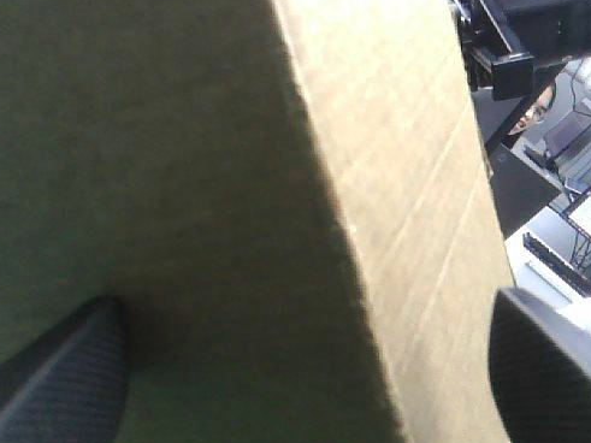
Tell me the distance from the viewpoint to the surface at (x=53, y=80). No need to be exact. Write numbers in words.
Ten centimetres.
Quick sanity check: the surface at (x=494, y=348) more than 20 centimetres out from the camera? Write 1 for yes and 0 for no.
0
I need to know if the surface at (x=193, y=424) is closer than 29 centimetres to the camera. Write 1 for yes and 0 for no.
1
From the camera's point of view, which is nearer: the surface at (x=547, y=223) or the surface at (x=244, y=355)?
The surface at (x=244, y=355).
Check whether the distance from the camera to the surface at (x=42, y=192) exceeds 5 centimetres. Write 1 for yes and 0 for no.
1
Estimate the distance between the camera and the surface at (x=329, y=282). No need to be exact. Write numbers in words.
Ten centimetres.
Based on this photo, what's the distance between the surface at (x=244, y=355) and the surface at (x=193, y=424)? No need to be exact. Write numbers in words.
Two centimetres.
